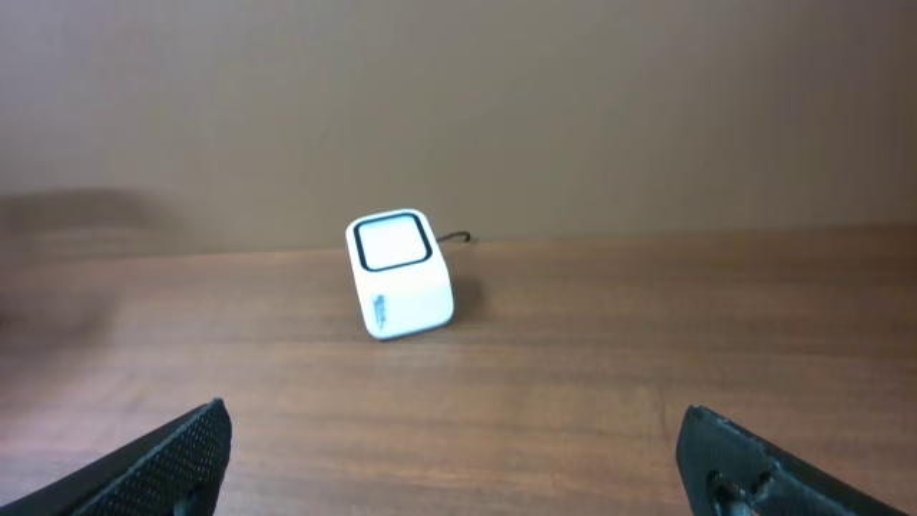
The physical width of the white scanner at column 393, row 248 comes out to 0.086 m.
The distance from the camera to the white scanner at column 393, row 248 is 0.471 m.
